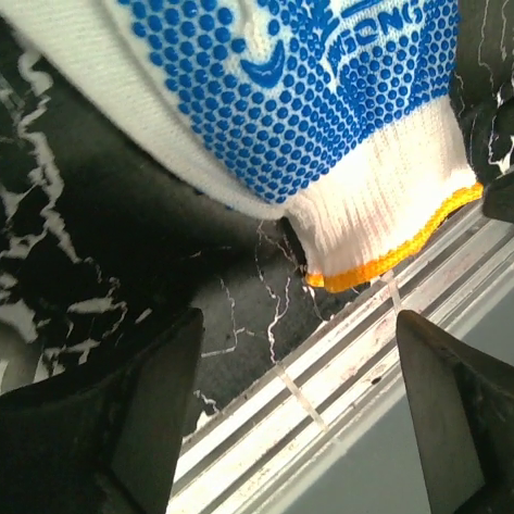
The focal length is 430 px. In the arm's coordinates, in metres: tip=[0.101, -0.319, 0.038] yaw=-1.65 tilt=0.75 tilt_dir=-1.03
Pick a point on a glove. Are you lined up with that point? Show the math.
Glove: at (301, 111)
Spot straight below the gripper: (258, 287)
Error right in the picture ~ 0.000 m
Error up in the picture ~ 0.068 m
Picture right, in the arm's axes = (cos(yaw), sin(yaw)) = (cos(-1.65), sin(-1.65)) = (-0.079, -0.997)
Picture up, in the arm's axes = (-sin(yaw), cos(yaw)) = (0.997, -0.079)
Move = error right * picture right + error up * picture up = 0.000 * (-0.079, -0.997) + 0.068 * (0.997, -0.079) = (0.068, -0.005) m
Target = tip + move = (0.101, -0.319) + (0.068, -0.005) = (0.169, -0.324) m
Distance to move = sqrt(0.068**2 + (-0.005)**2) = 0.068 m
Lined up (within 0.02 m)? 0.068 >= 0.02, so no
